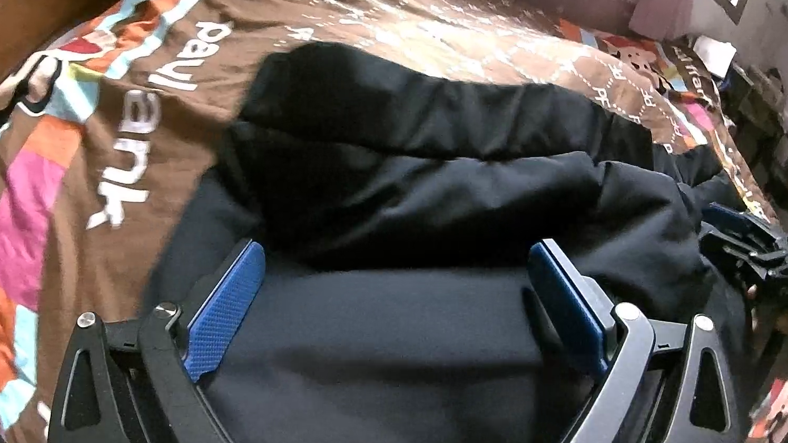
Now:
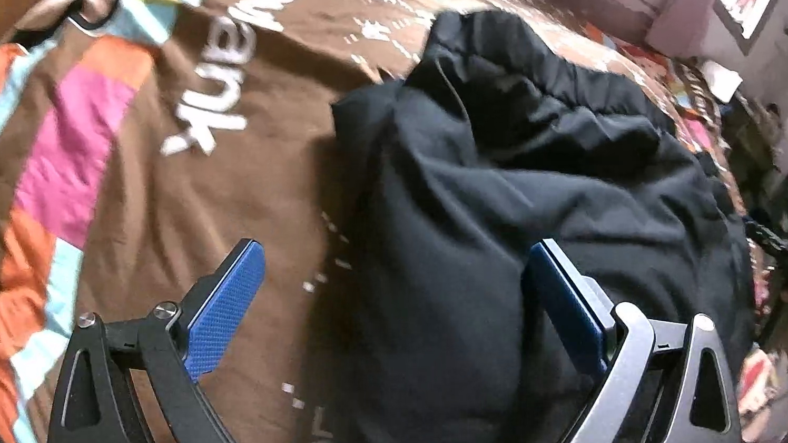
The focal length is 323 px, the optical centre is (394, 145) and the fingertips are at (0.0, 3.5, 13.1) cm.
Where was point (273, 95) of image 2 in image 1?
[168, 165]
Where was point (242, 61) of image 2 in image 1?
[149, 131]
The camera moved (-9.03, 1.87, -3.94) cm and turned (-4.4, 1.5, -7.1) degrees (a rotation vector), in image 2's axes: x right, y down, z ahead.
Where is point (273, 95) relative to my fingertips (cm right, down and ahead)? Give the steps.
Match in image 1: (168, 165)
Lens distortion: too large to triangulate
Estimated depth ≈ 25.4 cm
Right of the camera ≈ -10.1 cm
Down from the camera ≈ -4.2 cm
From the fingertips = (right, down, depth) - fingertips = (-10.1, -4.2, 25.4) - (0.0, 3.5, 13.1) = (-10.1, -7.7, 12.3) cm
Would closing now pinch that exact spot? no
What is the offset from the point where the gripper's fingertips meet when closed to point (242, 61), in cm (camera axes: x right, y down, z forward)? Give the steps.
Match in image 1: (149, 131)
Lens distortion: too large to triangulate
Estimated depth ≈ 27.2 cm
Right of the camera ≈ -14.3 cm
Down from the camera ≈ -7.9 cm
From the fingertips = (right, down, depth) - fingertips = (-14.3, -7.9, 27.2) - (0.0, 3.5, 13.1) = (-14.3, -11.4, 14.1) cm
Would closing now pinch that exact spot? no
